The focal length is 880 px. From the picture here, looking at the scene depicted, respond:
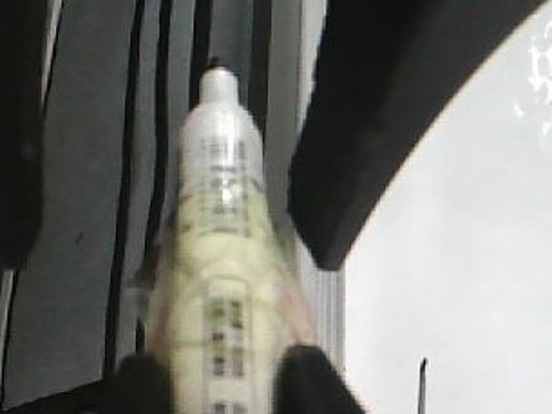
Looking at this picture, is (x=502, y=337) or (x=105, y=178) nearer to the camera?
(x=502, y=337)

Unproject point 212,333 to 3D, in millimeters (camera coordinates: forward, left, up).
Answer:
(110, 8, -16)

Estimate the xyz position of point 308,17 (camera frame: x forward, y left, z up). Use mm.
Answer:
(383, -14, 82)

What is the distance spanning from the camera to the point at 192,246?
0.407ft

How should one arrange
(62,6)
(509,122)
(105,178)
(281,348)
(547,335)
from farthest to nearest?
1. (62,6)
2. (105,178)
3. (509,122)
4. (547,335)
5. (281,348)

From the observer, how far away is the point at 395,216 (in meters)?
0.34

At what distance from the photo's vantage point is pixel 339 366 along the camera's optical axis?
1.064ft

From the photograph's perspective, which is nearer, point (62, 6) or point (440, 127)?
point (440, 127)

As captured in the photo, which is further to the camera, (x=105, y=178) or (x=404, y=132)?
(x=105, y=178)

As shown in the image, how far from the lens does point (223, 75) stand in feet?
0.52

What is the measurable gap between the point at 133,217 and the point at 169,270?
414 mm

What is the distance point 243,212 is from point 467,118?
0.23m

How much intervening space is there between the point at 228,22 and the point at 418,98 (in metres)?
0.39

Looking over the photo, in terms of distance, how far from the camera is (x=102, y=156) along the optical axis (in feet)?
1.97

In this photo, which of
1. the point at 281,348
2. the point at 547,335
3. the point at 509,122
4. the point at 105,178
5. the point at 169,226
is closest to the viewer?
the point at 281,348

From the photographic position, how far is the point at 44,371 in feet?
1.92

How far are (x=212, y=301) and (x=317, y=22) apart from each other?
0.28 m

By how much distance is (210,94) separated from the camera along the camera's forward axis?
0.502ft

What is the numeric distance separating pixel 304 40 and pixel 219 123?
242mm

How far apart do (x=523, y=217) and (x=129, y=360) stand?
0.24 metres

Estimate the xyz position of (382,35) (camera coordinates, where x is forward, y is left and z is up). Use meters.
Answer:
(0.133, -0.016, 0.026)

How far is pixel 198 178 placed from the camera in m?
0.14

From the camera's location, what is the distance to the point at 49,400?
569 mm
